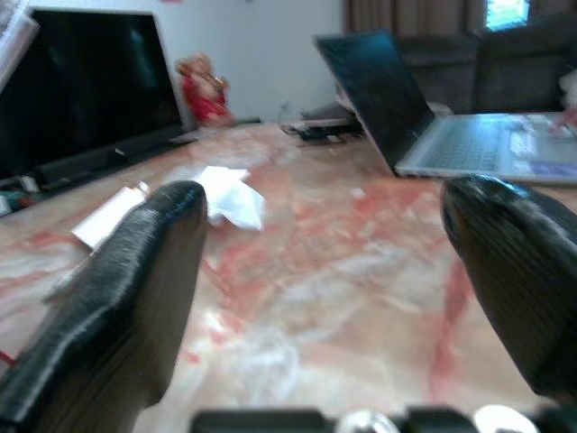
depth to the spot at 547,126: 24.9 in
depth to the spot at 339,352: 10.2 in
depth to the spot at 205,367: 10.3 in
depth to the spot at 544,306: 2.6 in
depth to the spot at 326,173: 24.0 in
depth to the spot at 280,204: 20.3 in
